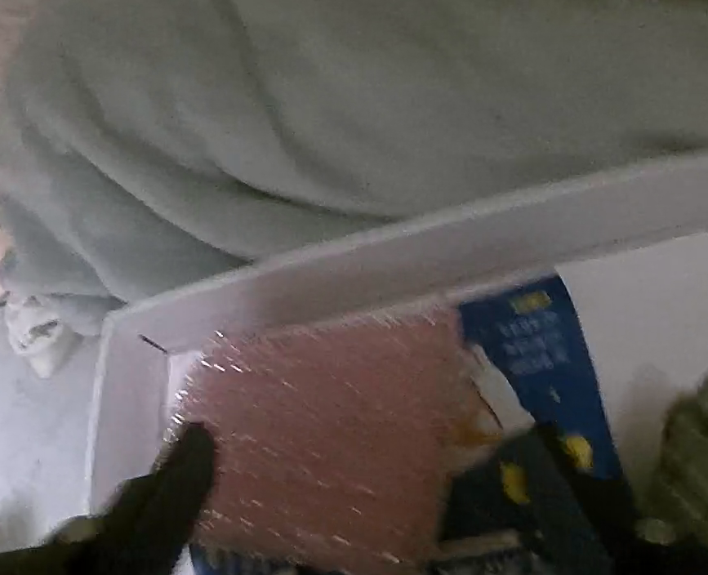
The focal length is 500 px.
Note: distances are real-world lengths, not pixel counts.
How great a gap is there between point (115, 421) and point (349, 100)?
14.7 centimetres

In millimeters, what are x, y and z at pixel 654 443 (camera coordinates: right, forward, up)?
(88, 122, -45)

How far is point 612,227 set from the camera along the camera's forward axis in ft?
0.479

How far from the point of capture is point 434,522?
0.123 metres

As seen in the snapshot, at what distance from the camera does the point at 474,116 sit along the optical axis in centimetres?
15.2

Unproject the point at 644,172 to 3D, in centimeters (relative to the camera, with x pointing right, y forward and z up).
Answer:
(8.5, 12.7, 3.4)

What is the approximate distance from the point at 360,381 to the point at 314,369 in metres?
0.016

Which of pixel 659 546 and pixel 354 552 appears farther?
pixel 354 552

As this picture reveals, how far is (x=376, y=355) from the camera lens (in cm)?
15.2

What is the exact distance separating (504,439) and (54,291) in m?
0.248

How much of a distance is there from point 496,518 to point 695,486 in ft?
0.178

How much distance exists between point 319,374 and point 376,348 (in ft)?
0.063

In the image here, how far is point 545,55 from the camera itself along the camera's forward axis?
13.7 centimetres

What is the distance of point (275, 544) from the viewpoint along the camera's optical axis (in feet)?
0.408

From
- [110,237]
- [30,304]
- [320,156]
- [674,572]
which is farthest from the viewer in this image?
[30,304]

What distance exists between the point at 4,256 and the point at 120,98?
0.167 metres

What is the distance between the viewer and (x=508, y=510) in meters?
0.121

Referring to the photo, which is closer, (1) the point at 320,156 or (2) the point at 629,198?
(2) the point at 629,198

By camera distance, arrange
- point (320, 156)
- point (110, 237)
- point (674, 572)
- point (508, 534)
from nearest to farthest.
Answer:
point (674, 572) → point (508, 534) → point (320, 156) → point (110, 237)

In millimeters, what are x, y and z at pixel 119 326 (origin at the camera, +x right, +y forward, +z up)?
(-93, 183, -15)

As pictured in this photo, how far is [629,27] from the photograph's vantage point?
124 mm

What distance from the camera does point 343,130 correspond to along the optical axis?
170 mm
